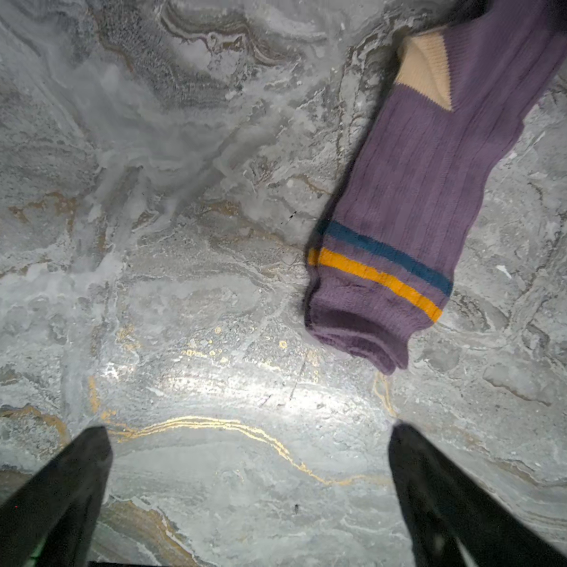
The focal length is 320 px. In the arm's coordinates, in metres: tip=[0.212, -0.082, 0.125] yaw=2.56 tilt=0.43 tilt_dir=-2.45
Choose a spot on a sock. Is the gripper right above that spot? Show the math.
Sock: at (478, 69)
Going straight down, the gripper lands at: (225, 338)
Gap right in the picture ≈ 0.166 m
Gap up in the picture ≈ 0.164 m
Picture right, in the arm's axes = (cos(yaw), sin(yaw)) = (cos(2.56), sin(2.56)) = (-0.836, 0.549)
Picture up, in the arm's axes = (-sin(yaw), cos(yaw)) = (-0.549, -0.836)
Move = gap right × picture right + gap up × picture up = 0.166 × (-0.836, 0.549) + 0.164 × (-0.549, -0.836) = (-0.229, -0.046) m
Goal = tip + move = (0.212, -0.082) + (-0.229, -0.046) = (-0.017, -0.128) m
Distance to move = √((-0.229)² + (-0.046)²) = 0.234 m
Lined up (within 0.02 m)? 0.234 ≥ 0.02, so no
